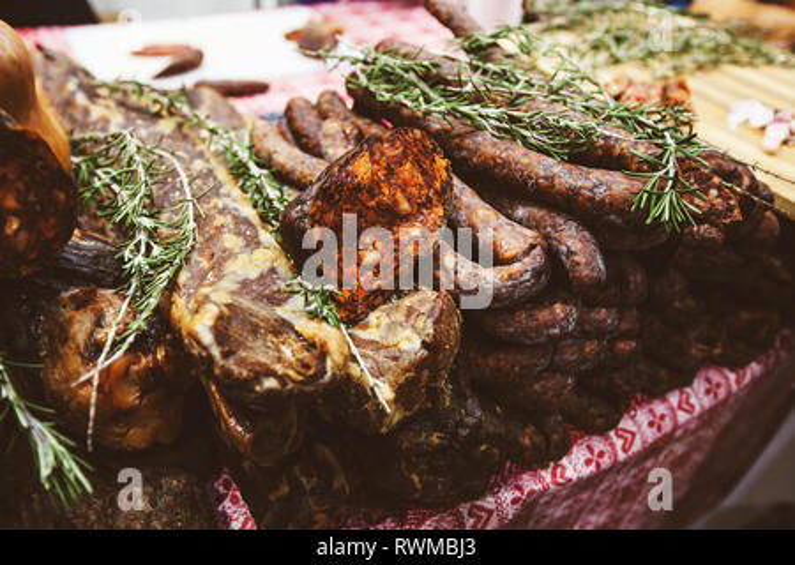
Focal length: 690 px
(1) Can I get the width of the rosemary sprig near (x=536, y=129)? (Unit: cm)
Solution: Best guess: 6.3 centimetres.
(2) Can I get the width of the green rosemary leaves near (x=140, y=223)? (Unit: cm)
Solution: Best guess: 5.7 centimetres.
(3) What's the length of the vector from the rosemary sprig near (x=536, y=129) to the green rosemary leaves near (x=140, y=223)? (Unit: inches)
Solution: approx 9.7 inches
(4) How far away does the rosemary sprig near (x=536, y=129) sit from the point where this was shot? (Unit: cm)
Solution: The depth is 43.7 centimetres.
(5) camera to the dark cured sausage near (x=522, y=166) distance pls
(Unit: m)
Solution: Looks like 0.412 metres.
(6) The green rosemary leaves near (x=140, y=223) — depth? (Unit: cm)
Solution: It's roughly 38.9 centimetres from the lens.
